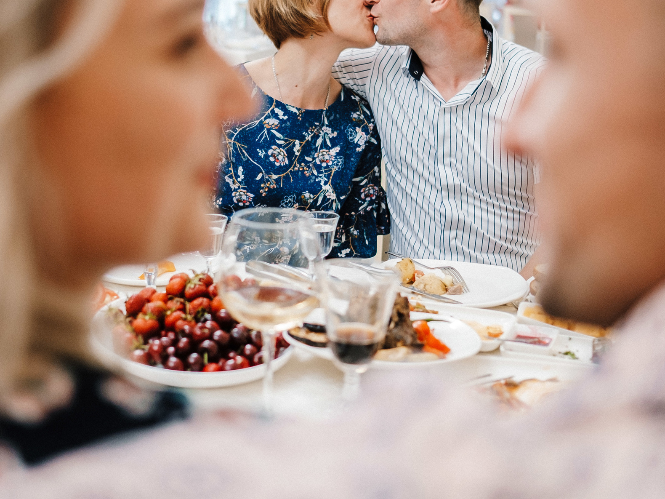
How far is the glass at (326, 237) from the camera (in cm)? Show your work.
Edges: (308, 211), (323, 258)
True span ~ 7.7 cm
Span in pixels = sqrt((323 - 308)**2 + (258 - 211)**2) = 49 px
Focal length ~ 1050 px
Distance from the camera = focal length * true span / span in pixels = 1050 * 7.7 / 49 = 165.0 cm
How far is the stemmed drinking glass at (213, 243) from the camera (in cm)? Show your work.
Edges: (220, 213), (206, 271)
True span ~ 9.0 cm
Span in pixels = sqrt((220 - 206)**2 + (271 - 213)**2) = 60 px
Distance from the camera = focal length * true span / span in pixels = 1050 * 9.0 / 60 = 157.5 cm
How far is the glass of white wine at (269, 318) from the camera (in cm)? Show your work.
Edges: (286, 208), (268, 415)
True span ~ 22.3 cm
Span in pixels = sqrt((286 - 268)**2 + (415 - 208)**2) = 208 px
Distance from the camera = focal length * true span / span in pixels = 1050 * 22.3 / 208 = 112.6 cm
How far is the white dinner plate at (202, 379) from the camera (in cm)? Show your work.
Edges: (90, 325), (287, 363)
True span ~ 25.2 cm
Span in pixels = sqrt((287 - 90)**2 + (363 - 325)**2) = 201 px
Distance from the camera = focal length * true span / span in pixels = 1050 * 25.2 / 201 = 131.6 cm
